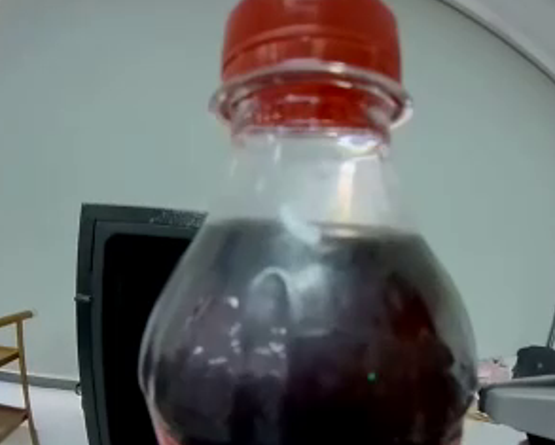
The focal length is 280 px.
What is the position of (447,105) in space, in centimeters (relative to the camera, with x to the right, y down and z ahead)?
(85.5, -66.3, 138.3)

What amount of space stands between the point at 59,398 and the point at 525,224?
2.65 metres

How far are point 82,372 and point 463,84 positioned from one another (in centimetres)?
195.3

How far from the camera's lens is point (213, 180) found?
114.9 cm

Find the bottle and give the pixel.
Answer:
(311, 383)

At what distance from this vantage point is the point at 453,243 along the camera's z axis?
1309 mm

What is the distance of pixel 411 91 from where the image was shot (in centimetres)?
134.1

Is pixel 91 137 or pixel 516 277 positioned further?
pixel 516 277

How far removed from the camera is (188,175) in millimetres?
1133

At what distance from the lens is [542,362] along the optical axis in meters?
1.16

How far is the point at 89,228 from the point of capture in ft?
1.07

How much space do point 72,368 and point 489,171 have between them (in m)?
2.26

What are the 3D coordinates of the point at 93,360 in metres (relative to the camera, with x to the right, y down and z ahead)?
(-0.237, 0.157, 0.301)

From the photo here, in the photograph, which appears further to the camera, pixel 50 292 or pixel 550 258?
pixel 550 258

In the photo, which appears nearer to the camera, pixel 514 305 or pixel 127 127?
pixel 127 127

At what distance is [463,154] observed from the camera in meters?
1.37

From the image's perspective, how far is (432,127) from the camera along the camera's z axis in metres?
1.34

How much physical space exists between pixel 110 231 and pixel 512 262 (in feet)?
6.34
